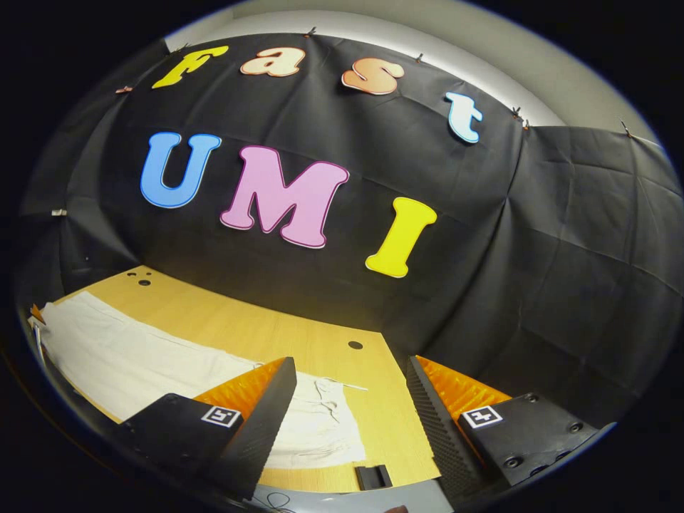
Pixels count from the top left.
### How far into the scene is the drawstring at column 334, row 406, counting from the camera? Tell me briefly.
I'd estimate 17 in.

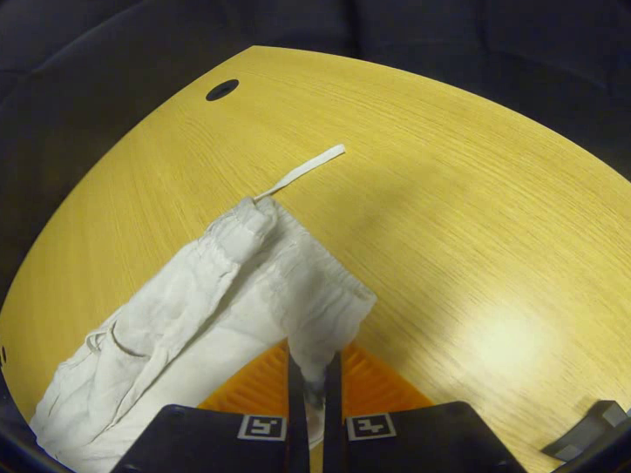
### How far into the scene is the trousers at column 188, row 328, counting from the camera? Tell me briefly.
I'd estimate 7 in.

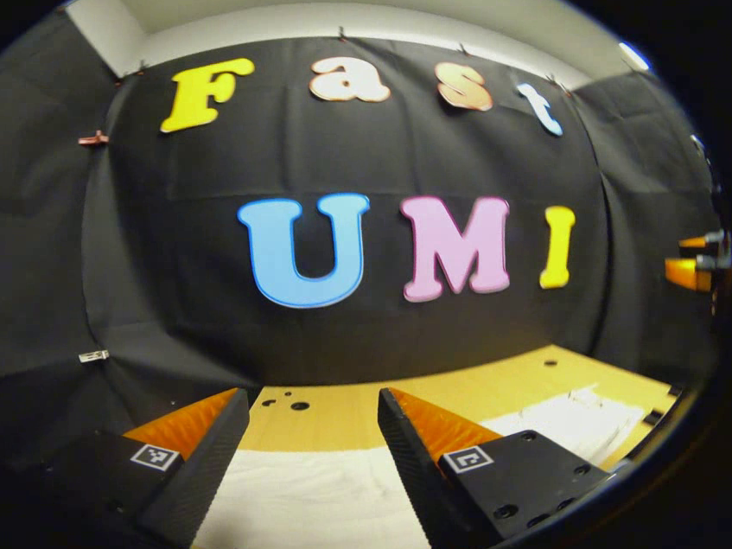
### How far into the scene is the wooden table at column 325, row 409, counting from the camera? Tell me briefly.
I'd estimate 28 in.

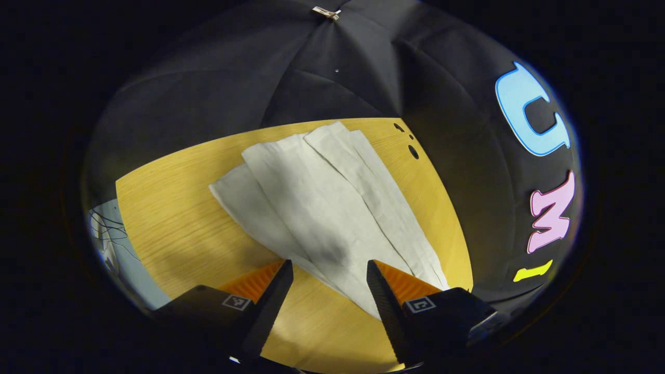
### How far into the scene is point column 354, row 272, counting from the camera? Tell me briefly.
I'd estimate 7 in.

